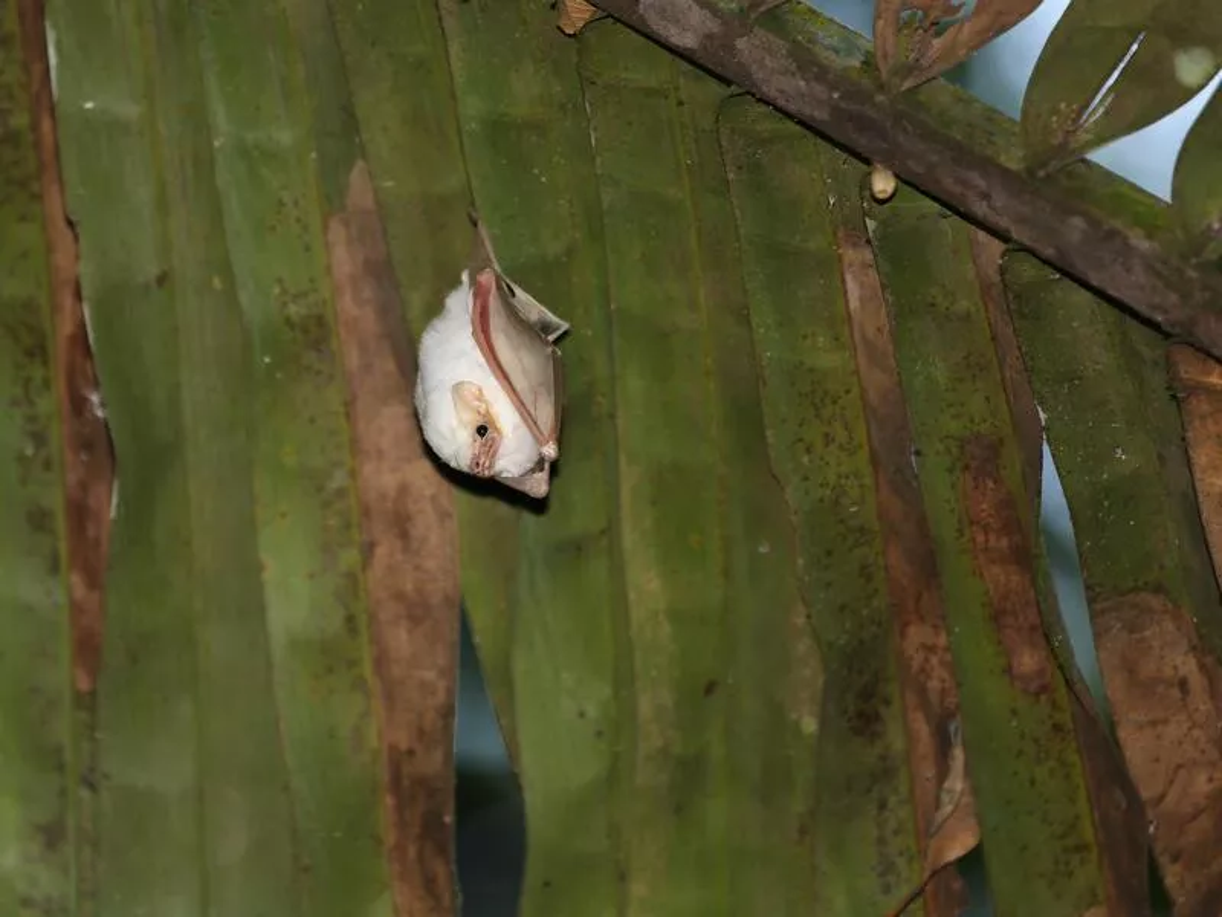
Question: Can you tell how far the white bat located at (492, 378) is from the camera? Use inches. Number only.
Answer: 27.5

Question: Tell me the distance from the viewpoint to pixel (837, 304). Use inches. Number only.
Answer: 30.5

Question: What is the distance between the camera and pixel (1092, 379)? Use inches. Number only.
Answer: 30.7

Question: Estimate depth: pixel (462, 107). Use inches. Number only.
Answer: 29.3

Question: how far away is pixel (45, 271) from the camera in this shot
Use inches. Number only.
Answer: 27.5

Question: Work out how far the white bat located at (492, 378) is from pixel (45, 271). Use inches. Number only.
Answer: 5.7

